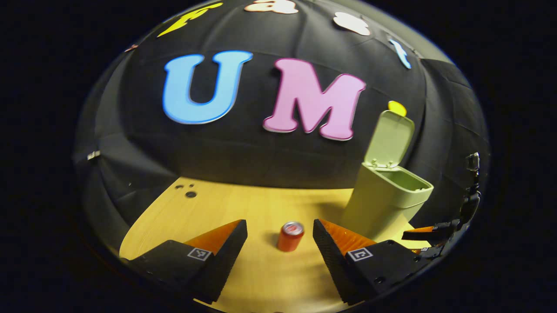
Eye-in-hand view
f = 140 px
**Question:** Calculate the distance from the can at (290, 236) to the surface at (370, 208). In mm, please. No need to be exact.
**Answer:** about 216 mm

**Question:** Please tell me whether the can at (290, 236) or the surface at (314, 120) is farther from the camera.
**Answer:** the surface at (314, 120)

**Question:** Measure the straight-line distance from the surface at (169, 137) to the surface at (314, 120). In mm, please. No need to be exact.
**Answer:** about 579 mm

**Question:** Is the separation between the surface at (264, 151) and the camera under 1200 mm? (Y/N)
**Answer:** Y

